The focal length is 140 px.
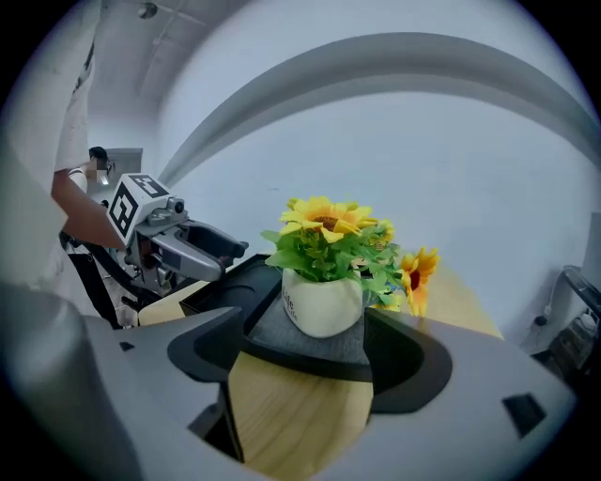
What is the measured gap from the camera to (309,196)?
59.5cm

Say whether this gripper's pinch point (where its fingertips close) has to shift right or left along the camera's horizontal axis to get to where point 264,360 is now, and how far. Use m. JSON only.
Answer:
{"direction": "left", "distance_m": 0.038}

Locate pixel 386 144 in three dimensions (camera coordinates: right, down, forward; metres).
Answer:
(0.302, -0.336, 0.404)

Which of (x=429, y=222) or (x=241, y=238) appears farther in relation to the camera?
(x=241, y=238)

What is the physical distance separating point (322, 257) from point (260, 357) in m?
0.141

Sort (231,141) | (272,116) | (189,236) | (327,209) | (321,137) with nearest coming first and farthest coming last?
(327,209)
(189,236)
(321,137)
(272,116)
(231,141)

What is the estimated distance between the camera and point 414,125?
0.335m

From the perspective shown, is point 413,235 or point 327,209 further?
point 413,235

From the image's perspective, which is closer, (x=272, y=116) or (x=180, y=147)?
(x=272, y=116)

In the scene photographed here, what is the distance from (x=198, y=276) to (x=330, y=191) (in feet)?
1.728

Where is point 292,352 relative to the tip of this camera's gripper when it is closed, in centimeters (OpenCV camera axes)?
(-0.2, 6.2, 1.5)

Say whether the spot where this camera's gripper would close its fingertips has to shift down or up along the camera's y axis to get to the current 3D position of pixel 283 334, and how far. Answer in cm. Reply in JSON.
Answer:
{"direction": "down", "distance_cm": 7.5}

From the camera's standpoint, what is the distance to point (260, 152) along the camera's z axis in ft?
2.147

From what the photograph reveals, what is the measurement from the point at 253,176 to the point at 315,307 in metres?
0.753

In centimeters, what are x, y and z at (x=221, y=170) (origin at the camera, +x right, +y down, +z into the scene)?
(-54.0, -46.3, 83.5)

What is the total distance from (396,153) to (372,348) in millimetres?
572

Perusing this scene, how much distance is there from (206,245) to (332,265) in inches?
7.93

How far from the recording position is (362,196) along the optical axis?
0.494 meters

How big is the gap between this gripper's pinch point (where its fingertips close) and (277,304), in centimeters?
13.8

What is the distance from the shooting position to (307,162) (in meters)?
0.560

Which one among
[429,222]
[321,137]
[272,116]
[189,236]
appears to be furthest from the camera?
[272,116]

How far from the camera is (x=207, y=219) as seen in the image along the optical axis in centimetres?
105.4

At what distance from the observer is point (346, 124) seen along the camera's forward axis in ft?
1.463

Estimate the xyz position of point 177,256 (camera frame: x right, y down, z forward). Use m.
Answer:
(-0.138, 0.019, 0.130)

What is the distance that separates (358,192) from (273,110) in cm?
58.4

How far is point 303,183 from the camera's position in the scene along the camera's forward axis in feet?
1.945

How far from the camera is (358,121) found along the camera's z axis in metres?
0.422
